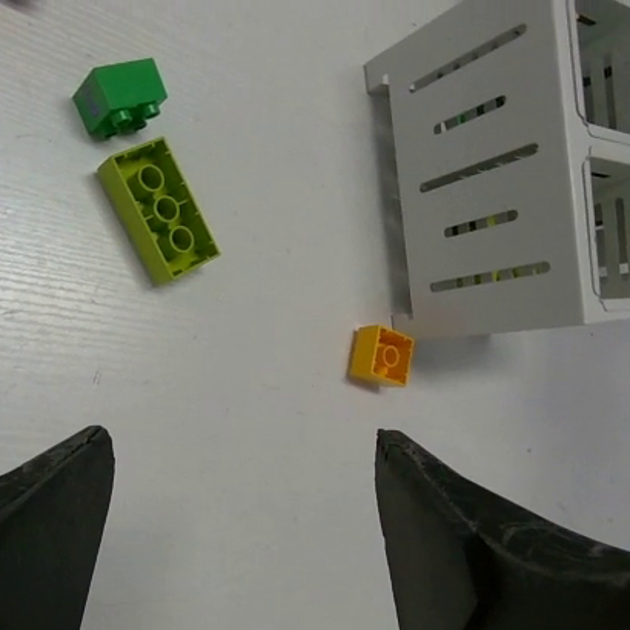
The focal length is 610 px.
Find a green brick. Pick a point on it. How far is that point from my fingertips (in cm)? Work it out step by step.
Where the fingertips would meet: at (241, 442), depth ≈ 14.9 cm
Green brick: at (143, 183), depth ≈ 28.7 cm
Forward = object depth - fingertip depth = 28.7 - 14.9 = 13.8 cm
Right of the fingertips ≈ -5.2 cm
Down from the fingertips ≈ -10.8 cm
Total distance = √(forward² + right² + down²) = √(13.8² + (-5.2)² + (-10.8)²) = 18.3 cm
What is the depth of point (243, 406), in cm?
34.0
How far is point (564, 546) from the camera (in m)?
0.076
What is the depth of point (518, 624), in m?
0.064
